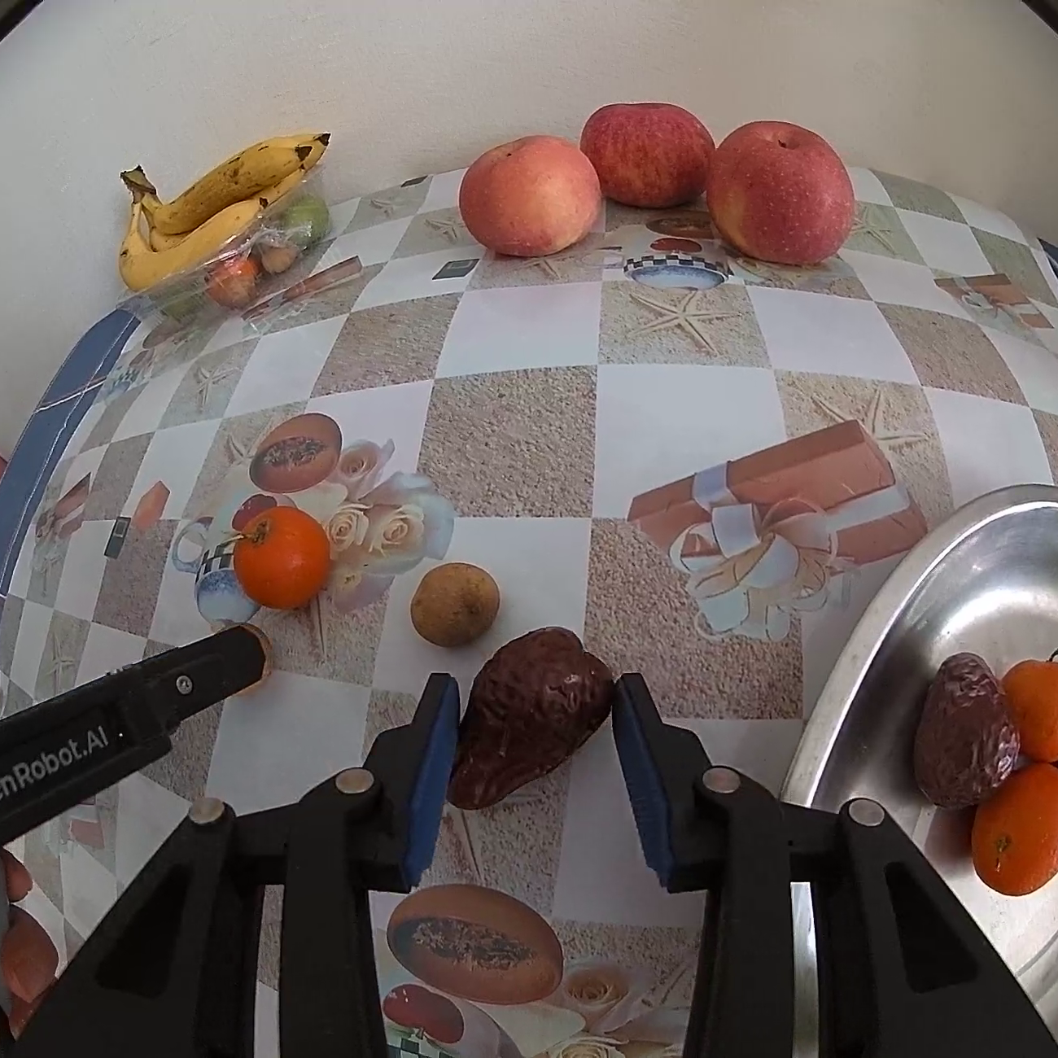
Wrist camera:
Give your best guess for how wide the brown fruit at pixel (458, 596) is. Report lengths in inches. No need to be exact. 1 inch
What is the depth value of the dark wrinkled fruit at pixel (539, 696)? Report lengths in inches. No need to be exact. 4 inches
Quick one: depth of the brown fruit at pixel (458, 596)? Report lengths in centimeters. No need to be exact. 14 centimeters
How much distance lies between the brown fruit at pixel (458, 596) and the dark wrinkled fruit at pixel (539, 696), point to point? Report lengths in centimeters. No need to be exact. 4 centimeters
